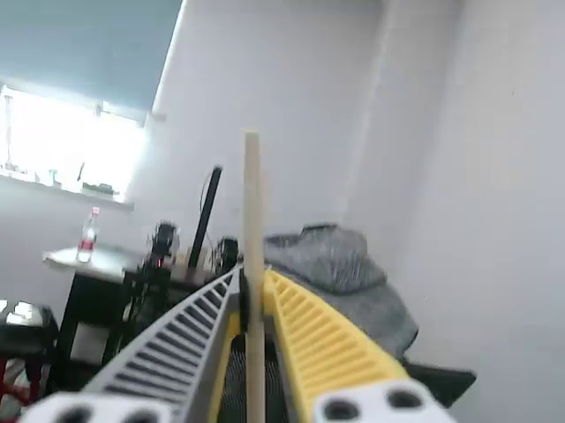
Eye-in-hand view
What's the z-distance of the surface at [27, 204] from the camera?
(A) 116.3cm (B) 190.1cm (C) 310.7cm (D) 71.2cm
B
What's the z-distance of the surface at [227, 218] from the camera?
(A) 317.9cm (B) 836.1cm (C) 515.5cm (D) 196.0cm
D
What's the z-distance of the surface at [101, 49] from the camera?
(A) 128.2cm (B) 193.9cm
B
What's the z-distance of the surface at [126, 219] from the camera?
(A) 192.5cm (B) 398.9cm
A
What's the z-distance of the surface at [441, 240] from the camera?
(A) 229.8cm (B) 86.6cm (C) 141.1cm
C
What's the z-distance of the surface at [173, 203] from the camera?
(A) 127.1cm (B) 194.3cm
B
